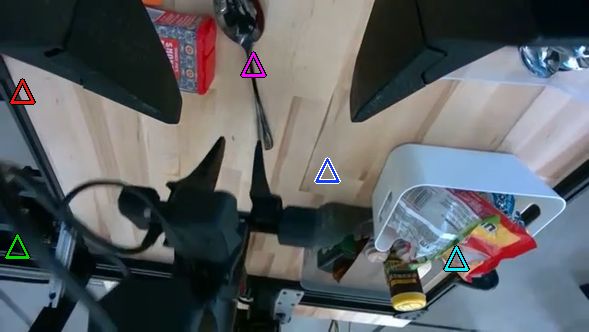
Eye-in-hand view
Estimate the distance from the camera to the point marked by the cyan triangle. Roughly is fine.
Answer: Around 375mm
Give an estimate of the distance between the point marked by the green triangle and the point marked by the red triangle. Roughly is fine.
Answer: Around 402mm
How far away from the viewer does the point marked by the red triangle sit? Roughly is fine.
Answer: Around 351mm
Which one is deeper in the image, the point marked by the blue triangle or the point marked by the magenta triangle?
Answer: The point marked by the blue triangle
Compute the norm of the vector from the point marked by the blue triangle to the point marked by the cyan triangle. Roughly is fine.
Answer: Around 200mm
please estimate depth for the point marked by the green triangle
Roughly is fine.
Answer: Around 579mm
